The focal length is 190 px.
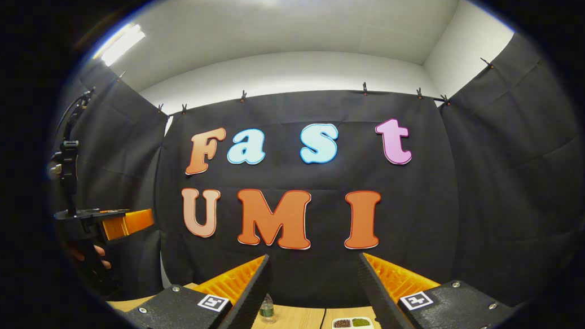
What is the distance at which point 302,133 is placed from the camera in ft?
2.912

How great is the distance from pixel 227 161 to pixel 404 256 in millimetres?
1026

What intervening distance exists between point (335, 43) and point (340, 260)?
8.213 feet

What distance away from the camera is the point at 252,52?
75.95 inches

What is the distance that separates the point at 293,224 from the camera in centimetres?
73.5

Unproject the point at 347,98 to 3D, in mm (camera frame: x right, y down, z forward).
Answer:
(306, -438, 950)

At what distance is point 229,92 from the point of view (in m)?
1.723

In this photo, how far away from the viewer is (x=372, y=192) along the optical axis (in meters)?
0.719

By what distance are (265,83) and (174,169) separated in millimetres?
1344

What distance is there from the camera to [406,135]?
78.1cm

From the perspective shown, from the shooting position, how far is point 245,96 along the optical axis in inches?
44.99

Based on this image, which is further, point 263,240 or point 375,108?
point 375,108

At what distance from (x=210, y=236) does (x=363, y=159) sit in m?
0.864

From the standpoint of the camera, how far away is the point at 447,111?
31.21 inches

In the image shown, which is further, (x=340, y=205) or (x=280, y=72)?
(x=280, y=72)

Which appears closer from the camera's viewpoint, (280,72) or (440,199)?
(440,199)

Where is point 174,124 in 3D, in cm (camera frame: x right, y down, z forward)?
(-90.8, -35.5, 114.8)

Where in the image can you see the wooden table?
(301, 325)
